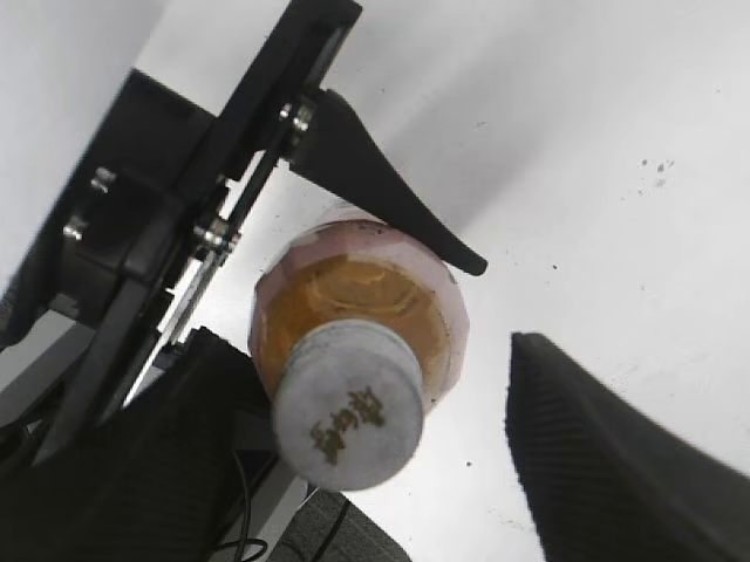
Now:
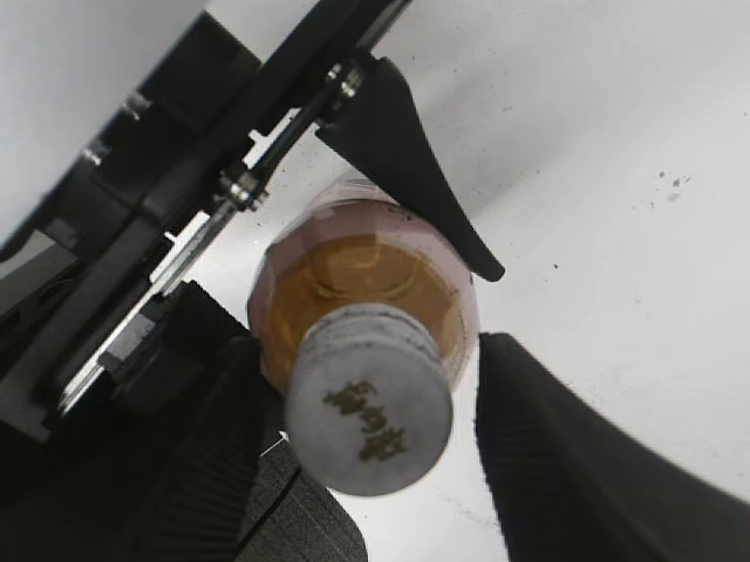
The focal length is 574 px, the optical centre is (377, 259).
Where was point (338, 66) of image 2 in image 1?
[288, 104]
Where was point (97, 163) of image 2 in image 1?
[78, 237]
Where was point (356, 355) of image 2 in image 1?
[324, 368]
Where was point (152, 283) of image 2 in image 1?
[161, 335]
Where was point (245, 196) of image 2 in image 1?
[219, 240]
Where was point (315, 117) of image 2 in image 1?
[278, 155]
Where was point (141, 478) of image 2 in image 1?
on the gripper
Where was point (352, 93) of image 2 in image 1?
[304, 126]
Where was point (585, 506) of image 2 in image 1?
on the gripper
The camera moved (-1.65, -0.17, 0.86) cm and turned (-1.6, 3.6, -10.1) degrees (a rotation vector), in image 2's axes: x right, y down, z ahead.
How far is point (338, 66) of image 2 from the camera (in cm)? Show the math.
Same point in image 1: (288, 104)
Lens distortion: small
Without the rotation = (288, 104) rotated by (1.6, -3.6, 10.1) degrees = (281, 68)
Parallax in x = 281 − 338 = -57 px
Pixels from centre = 281 − 377 = -96 px
Depth = (focal length × move right − pixels from centre × move ahead) / parallax = (574 × (-1.65) − (-96) × 0.86) / (-57) = (-947.1 − (-82.56)) / (-57) = -864.54 / (-57) = 15.2 cm
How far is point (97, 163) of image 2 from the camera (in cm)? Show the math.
Same point in image 1: (78, 237)
Lens distortion: small
Without the rotation = (78, 237) rotated by (1.6, -3.6, 10.1) degrees = (40, 163)
Parallax in x = 40 − 97 = -57 px
Pixels from centre = 40 − 377 = -337 px
Depth = (focal length × move right − pixels from centre × move ahead) / parallax = (574 × (-1.65) − (-337) × 0.86) / (-57) = (-947.1 − (-289.82)) / (-57) = -657.28 / (-57) = 11.5 cm
